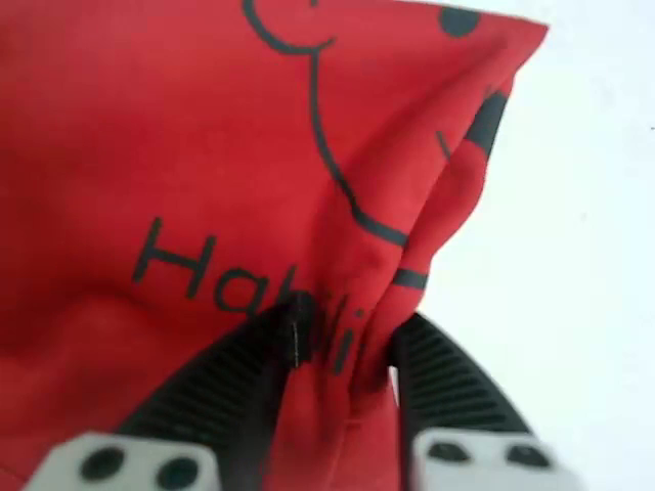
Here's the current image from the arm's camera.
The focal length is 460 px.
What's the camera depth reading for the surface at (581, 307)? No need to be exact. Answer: 204 mm.
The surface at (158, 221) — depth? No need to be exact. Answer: It's about 133 mm away.
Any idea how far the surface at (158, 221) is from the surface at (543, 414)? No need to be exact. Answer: About 185 mm.
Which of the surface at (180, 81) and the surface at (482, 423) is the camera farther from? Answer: The surface at (180, 81) lies farther out.
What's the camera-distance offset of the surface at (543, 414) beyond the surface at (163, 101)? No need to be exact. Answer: Approximately 82 mm.
